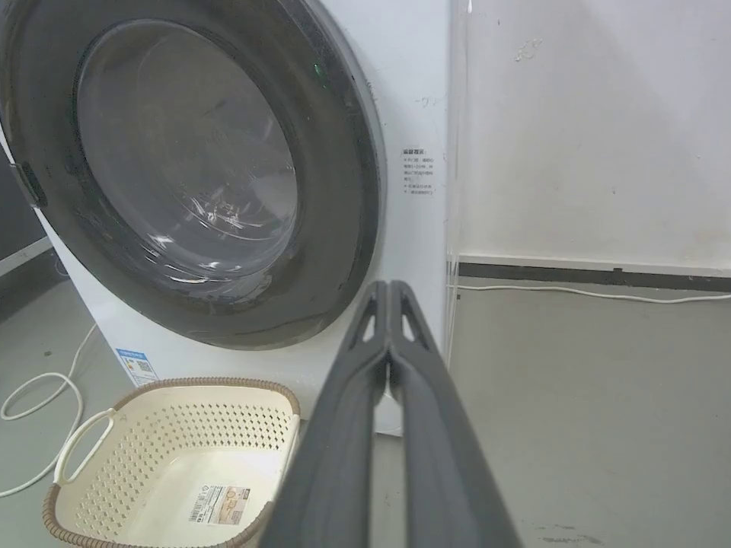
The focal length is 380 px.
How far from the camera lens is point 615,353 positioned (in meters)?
0.742

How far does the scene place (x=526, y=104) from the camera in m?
0.760

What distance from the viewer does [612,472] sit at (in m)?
0.549

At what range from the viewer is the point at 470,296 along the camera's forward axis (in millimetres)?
956

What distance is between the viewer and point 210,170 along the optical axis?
48.2cm

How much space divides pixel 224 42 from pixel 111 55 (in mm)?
170

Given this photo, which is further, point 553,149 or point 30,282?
point 30,282

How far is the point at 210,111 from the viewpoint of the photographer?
43.1cm

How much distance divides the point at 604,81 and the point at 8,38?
919 mm

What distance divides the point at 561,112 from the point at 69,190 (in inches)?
34.19

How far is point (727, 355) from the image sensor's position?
27.60 inches

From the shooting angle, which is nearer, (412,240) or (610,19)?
(412,240)

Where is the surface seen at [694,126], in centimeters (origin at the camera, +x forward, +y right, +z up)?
(70.1, 66.7, 29.9)

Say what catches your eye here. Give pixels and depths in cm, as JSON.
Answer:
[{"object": "machine", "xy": [414, 243], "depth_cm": 40.6}]

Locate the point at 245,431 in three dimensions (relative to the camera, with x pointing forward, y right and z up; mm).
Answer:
(625, -199, -262)

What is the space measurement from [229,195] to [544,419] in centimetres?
62.7

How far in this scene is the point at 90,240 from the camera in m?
0.513

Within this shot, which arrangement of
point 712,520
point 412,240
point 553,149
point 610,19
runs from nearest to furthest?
point 412,240, point 712,520, point 610,19, point 553,149
